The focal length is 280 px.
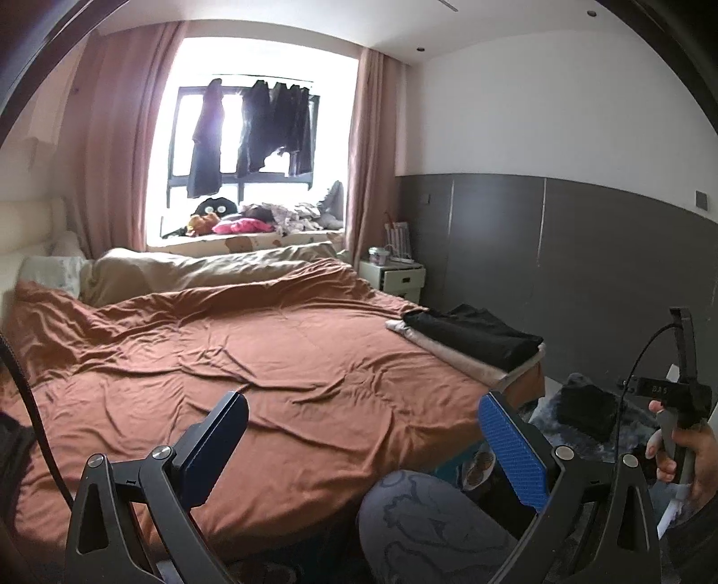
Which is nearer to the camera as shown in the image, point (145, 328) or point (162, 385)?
point (162, 385)

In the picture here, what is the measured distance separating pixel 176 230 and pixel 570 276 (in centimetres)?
272.3

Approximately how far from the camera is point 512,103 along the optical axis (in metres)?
1.18

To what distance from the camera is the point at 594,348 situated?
108.4 centimetres

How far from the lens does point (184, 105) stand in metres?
1.61

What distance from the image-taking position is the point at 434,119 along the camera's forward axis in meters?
1.74

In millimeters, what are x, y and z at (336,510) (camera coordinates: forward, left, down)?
(311, 34, 279)

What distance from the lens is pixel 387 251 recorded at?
192.1cm

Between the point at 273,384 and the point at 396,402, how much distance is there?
267 mm

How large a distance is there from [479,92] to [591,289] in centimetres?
148.6

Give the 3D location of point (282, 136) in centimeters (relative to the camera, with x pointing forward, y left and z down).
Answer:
(187.3, 64.4, -142.0)

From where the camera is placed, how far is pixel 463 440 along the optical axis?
0.46 m

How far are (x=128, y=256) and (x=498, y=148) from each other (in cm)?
216.7

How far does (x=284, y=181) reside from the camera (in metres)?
2.51

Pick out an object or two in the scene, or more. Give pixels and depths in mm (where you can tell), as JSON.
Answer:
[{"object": "folded cream garment", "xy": [453, 355], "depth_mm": 662}, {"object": "wrinkled brown cover", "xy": [251, 360], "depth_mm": 660}, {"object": "folded black garment", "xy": [471, 335], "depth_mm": 649}, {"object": "beige duvet", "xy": [189, 270], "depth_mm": 1143}, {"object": "bright window", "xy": [251, 130]}]

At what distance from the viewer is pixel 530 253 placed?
137.1 cm

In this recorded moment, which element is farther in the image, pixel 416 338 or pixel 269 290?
pixel 269 290

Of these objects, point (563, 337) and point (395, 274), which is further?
point (395, 274)
